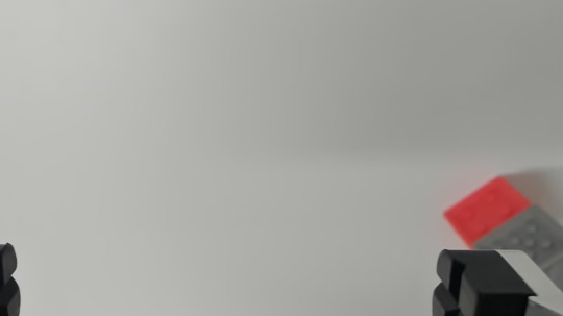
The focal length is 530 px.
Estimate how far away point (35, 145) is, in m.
0.417
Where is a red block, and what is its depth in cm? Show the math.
Position in the image: (496, 202)
Edges: (456, 230), (514, 188)
Size in pixels = √((514 - 456)² + (230 - 188)²) = 72 px
Actual size ≈ 5.4 cm
Distance = focal length · actual size / size in pixels = 530 · 5.4 / 72 = 39.8 cm
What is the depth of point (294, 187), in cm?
43.0
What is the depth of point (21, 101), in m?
0.406
